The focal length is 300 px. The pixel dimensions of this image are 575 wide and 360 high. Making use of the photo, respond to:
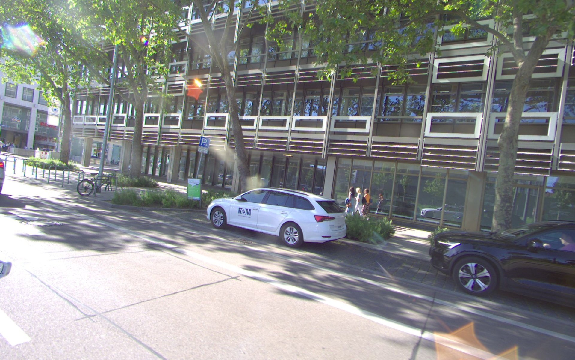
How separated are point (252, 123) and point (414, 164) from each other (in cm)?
1103

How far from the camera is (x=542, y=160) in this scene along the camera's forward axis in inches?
472

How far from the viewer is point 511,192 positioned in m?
8.49

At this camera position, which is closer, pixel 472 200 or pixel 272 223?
pixel 272 223

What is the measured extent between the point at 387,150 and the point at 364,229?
7.70 m

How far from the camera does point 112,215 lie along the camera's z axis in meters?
9.11

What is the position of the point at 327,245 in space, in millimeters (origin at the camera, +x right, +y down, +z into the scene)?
(1144, 1642, 8734)

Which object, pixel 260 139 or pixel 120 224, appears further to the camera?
pixel 260 139

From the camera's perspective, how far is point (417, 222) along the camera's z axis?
15.3 m

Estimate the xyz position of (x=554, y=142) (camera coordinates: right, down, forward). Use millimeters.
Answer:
(11334, -1857, 12614)

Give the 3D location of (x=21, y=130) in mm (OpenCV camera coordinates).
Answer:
(-55829, -11582, 61669)

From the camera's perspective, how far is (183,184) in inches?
986

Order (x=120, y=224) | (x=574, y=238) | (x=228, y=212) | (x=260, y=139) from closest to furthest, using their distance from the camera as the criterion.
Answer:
(x=574, y=238) < (x=120, y=224) < (x=228, y=212) < (x=260, y=139)

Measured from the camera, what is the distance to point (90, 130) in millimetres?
29907

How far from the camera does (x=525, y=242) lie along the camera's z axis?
5.42 meters

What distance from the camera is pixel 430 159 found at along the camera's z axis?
14.1 m

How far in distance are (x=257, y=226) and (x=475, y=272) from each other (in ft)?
17.4

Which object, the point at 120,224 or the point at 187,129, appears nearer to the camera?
the point at 120,224

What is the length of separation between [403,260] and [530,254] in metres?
3.14

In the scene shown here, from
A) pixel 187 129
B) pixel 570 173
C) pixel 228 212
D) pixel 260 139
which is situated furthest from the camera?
pixel 187 129

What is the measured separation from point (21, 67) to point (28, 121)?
45.6 meters

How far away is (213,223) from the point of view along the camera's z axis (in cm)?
929

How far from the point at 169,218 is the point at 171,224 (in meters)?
1.29
